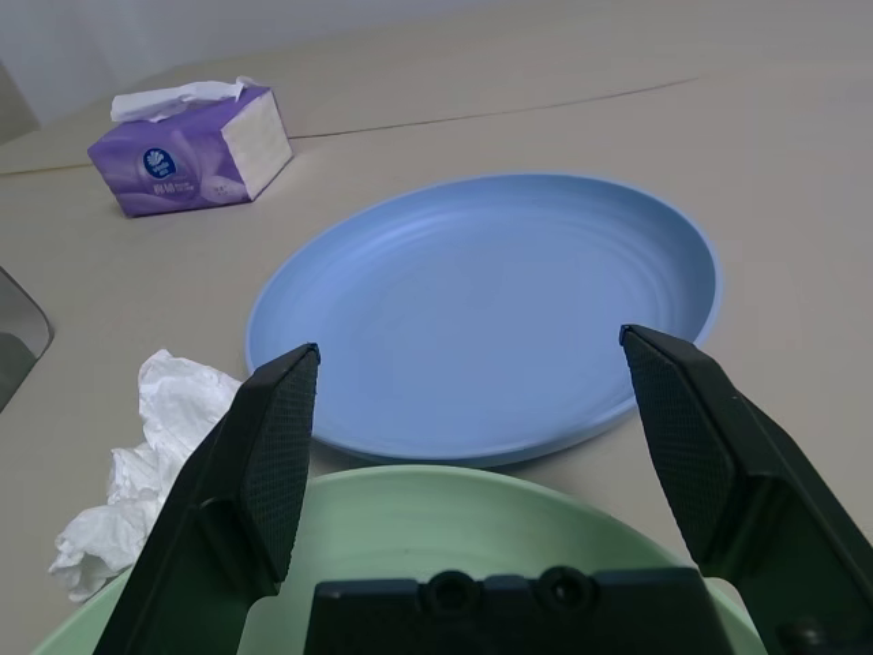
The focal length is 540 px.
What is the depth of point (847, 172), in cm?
27.2
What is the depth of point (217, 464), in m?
0.084
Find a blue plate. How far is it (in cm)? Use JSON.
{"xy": [465, 306], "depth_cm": 24.3}
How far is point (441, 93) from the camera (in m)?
0.538
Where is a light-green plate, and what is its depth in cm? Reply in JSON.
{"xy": [386, 521], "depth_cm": 16.5}
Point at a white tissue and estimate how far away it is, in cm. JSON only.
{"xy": [186, 396], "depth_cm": 16.8}
